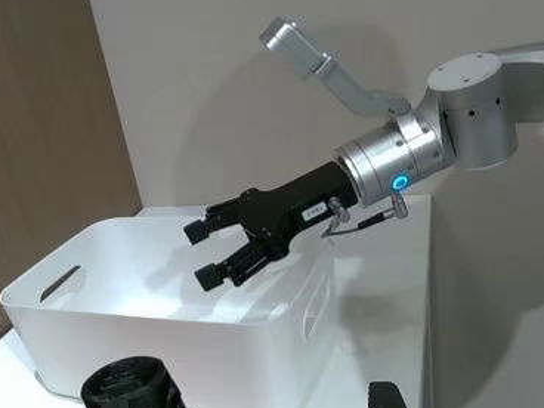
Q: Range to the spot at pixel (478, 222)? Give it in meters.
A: 0.923 meters.
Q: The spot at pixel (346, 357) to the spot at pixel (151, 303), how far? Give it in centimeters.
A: 25.5 centimeters.
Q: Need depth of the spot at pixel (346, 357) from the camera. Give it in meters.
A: 0.574 meters.
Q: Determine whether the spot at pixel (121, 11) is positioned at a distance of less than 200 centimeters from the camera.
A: Yes.
